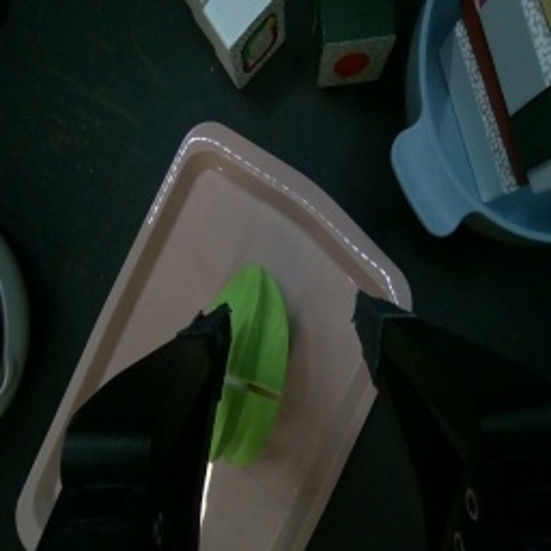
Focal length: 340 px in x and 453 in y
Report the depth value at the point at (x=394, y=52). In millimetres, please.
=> 194
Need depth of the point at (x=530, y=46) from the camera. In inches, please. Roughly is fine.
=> 5
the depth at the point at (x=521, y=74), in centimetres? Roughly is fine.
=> 14
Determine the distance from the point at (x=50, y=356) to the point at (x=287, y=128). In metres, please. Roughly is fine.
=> 0.17
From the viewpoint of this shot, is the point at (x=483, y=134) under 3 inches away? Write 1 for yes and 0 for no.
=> 0
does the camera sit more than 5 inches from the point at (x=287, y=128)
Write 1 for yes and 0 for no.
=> 1
